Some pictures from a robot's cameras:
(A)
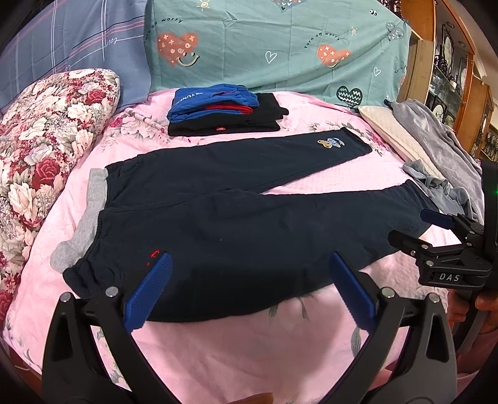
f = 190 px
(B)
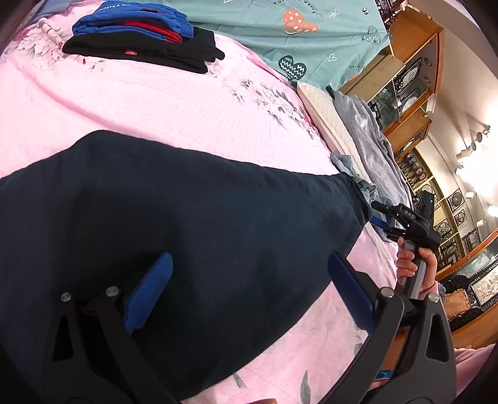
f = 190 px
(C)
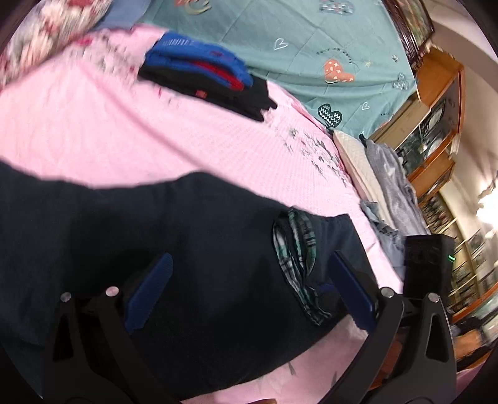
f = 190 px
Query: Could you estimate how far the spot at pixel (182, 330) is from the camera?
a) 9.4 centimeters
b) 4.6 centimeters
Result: a) 9.4 centimeters
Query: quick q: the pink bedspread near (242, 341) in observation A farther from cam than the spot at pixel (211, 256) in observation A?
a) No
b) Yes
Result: a) No
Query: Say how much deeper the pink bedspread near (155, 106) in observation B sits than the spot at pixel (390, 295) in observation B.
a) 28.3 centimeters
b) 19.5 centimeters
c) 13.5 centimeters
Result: c) 13.5 centimeters
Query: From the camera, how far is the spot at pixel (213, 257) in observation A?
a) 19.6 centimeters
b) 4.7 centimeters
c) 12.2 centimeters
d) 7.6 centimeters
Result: a) 19.6 centimeters
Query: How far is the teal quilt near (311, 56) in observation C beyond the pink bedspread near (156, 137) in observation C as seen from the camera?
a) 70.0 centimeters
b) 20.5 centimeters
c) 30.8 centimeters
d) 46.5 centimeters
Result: c) 30.8 centimeters
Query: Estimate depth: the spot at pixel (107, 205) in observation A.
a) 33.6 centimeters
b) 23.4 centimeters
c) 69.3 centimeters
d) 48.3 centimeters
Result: b) 23.4 centimeters
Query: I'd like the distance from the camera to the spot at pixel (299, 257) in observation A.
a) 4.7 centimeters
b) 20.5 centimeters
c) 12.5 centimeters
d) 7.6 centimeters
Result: b) 20.5 centimeters
